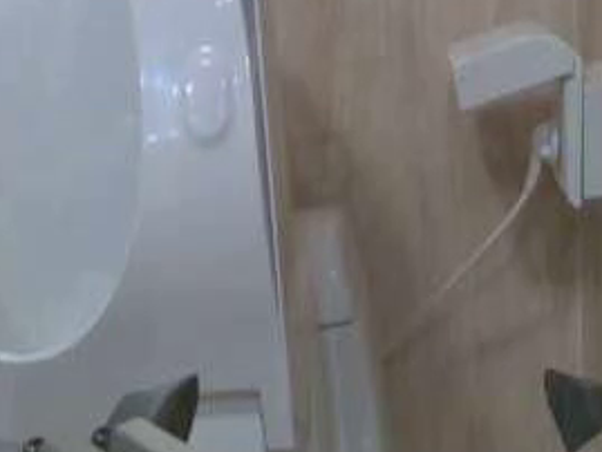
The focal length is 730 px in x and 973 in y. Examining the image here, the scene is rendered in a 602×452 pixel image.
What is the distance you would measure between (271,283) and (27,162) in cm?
23.8

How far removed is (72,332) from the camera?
0.559 metres

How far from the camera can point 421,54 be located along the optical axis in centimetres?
82.6

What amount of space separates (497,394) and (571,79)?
32.9 centimetres

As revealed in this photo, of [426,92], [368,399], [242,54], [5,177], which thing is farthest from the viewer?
[426,92]

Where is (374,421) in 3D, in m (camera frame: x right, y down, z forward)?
(0.073, 0.142, 0.710)

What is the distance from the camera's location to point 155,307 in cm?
49.8

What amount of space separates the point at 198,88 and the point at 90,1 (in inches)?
5.86

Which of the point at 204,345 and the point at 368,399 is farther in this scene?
the point at 368,399

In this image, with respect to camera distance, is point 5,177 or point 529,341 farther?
point 529,341

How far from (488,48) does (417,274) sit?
0.250m

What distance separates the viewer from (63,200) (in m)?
0.586

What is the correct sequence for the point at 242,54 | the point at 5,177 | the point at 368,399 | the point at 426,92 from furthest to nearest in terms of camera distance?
the point at 426,92, the point at 368,399, the point at 5,177, the point at 242,54

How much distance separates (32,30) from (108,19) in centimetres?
6.6

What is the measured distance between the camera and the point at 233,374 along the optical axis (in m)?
0.495

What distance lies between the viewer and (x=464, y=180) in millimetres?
840

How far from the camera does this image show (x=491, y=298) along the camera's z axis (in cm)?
85.4

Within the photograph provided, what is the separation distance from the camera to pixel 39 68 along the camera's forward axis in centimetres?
58.9

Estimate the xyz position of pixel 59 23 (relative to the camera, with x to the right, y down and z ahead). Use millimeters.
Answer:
(-194, -123, 586)

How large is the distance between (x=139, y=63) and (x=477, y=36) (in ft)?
1.391

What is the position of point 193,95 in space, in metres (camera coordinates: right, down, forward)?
(-0.072, -0.067, 0.489)

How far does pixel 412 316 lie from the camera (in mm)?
878
